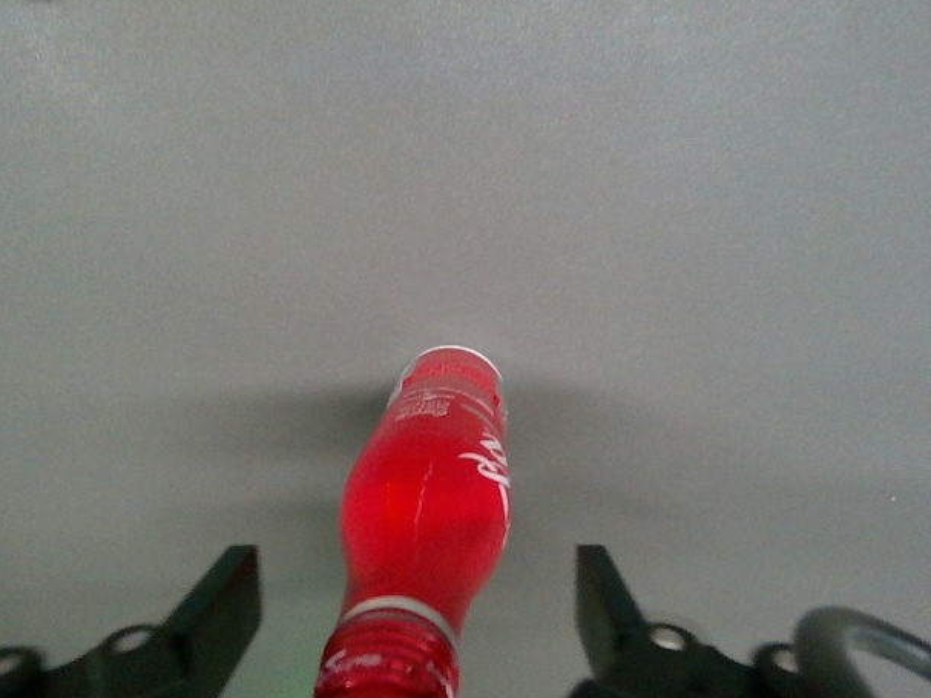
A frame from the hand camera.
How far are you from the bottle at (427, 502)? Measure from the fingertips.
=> about 0.9 in
